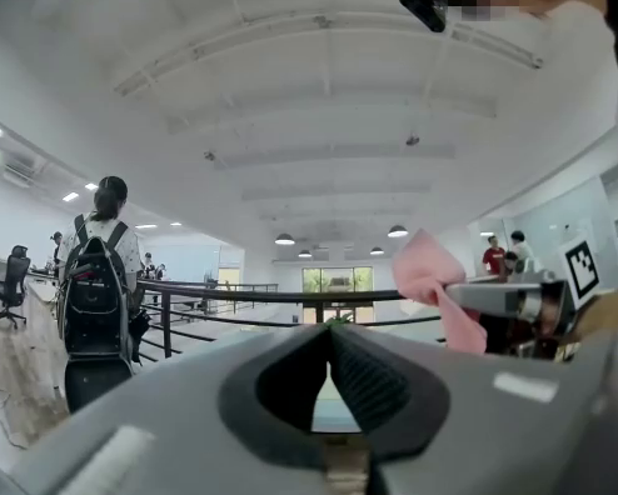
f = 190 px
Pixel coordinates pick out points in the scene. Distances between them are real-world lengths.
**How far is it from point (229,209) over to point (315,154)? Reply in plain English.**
Approximately 2.98 m.

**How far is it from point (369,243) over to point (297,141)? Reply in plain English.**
Approximately 4.74 m.

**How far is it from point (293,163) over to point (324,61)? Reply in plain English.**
Approximately 2.49 m.

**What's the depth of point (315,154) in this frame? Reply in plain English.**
3.80 m, roughly.

